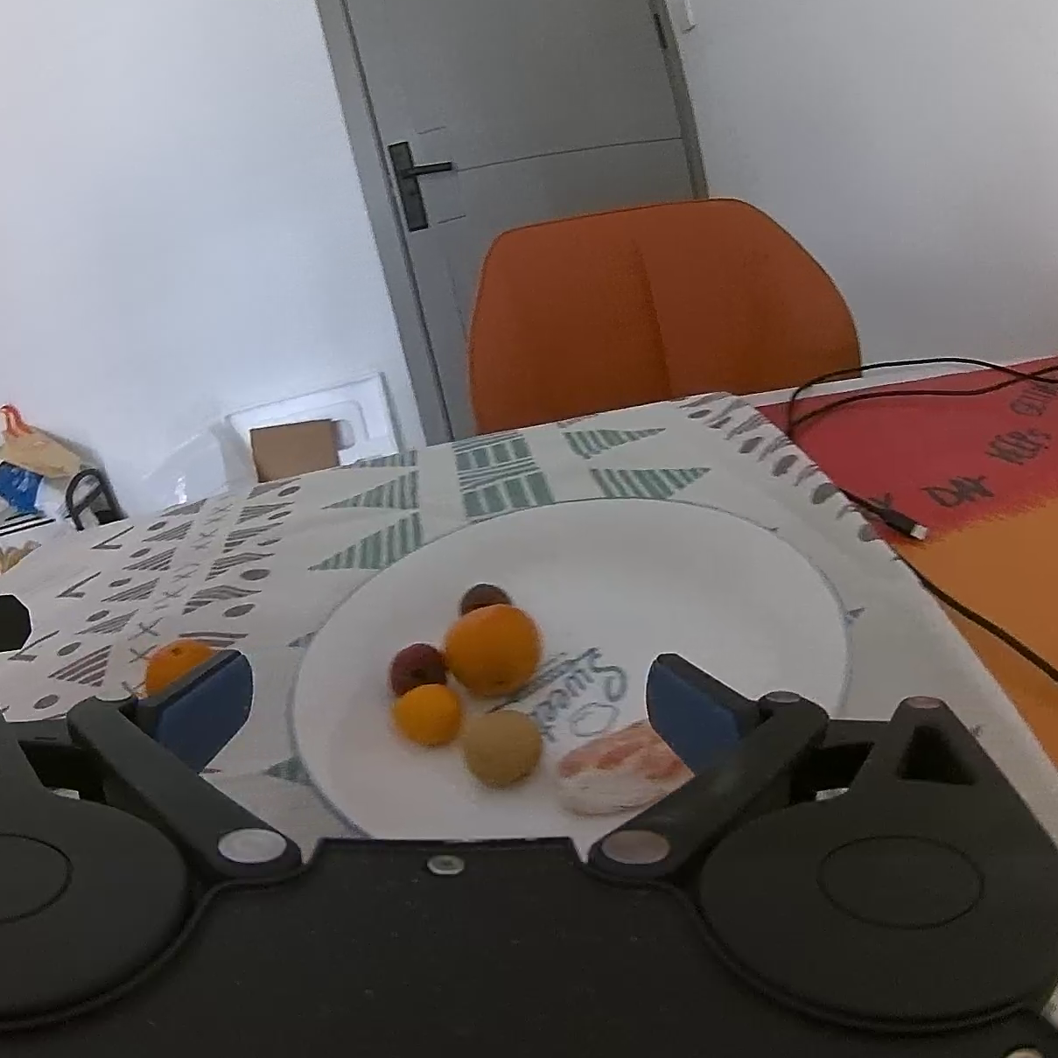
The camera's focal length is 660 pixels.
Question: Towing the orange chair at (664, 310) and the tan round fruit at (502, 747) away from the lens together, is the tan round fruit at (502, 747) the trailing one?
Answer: yes

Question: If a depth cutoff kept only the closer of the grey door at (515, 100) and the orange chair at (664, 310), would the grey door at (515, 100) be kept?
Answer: no

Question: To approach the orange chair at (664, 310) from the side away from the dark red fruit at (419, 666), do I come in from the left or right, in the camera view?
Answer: right

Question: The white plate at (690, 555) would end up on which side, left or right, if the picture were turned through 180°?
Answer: left

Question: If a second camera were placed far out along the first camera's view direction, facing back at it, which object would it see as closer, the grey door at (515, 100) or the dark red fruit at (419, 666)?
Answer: the grey door

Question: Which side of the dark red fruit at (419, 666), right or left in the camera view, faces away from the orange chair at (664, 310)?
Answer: left

